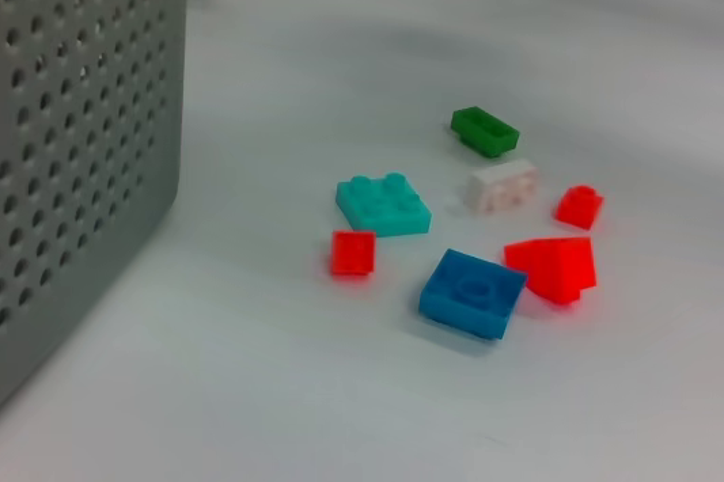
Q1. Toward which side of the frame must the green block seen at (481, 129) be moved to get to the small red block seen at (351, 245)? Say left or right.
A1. Left

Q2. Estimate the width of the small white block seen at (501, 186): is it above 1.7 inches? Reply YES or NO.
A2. NO

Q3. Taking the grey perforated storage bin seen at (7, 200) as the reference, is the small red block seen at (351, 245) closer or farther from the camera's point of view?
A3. Farther

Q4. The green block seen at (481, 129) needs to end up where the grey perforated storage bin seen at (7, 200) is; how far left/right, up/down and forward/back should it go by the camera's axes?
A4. 7 inches to the left, then 2 inches down, then 7 inches back

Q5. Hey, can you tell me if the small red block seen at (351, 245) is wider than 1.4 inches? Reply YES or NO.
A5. NO

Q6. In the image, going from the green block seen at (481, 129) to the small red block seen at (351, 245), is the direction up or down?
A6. Down

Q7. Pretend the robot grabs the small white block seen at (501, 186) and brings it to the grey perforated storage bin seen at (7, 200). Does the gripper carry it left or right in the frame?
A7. Left

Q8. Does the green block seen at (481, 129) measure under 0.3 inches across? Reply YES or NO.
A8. NO

